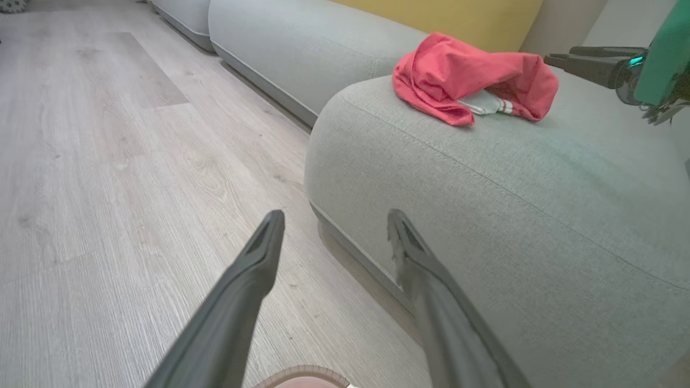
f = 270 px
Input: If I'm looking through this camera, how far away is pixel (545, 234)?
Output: 10.9in
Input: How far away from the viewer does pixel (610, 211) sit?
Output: 10.9in
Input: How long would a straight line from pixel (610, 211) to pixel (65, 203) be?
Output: 39.0in
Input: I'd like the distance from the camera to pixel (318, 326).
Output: 18.9in
